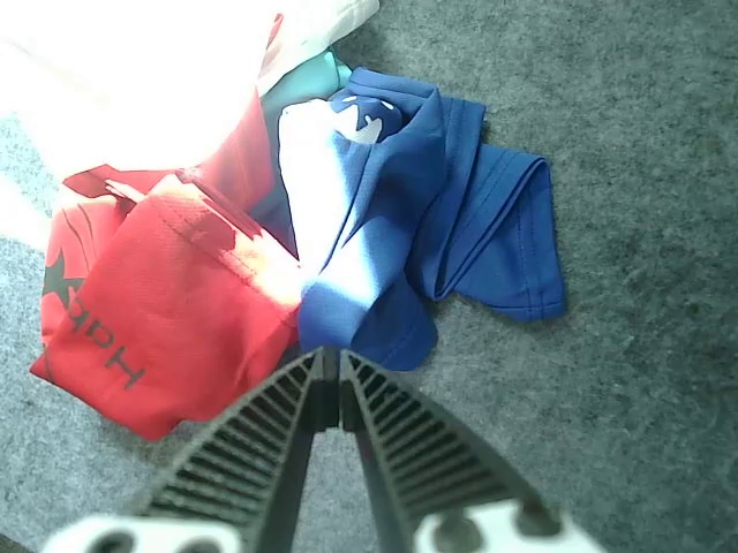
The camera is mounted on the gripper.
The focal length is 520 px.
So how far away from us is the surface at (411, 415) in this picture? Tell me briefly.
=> Roughly 4.1 inches.
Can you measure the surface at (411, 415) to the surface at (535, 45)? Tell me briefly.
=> Approximately 10.3 inches.
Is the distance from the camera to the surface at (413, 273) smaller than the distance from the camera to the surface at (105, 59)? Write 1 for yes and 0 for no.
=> 0
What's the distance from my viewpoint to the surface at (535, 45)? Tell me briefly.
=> Looks like 11.6 inches.
